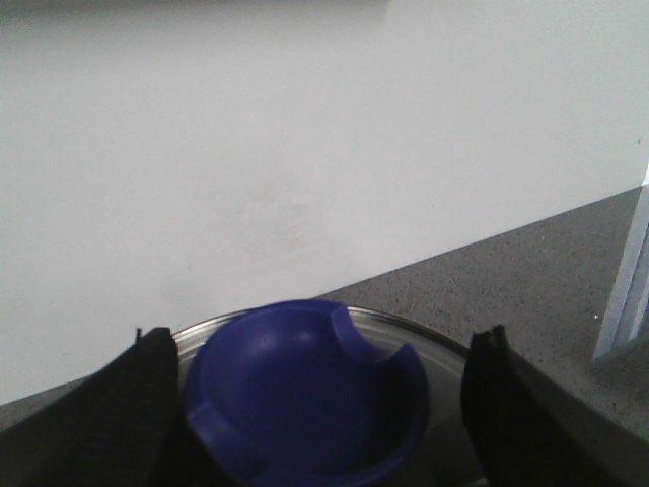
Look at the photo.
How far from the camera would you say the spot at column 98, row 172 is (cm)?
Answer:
~33.3 centimetres
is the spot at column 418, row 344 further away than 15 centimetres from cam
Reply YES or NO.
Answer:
YES
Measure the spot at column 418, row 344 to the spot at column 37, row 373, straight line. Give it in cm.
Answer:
~31.1 centimetres
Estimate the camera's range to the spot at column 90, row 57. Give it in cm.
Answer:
~30.6 centimetres
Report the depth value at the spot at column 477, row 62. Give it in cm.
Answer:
~44.4 centimetres
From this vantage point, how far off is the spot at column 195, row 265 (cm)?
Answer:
~39.5 centimetres
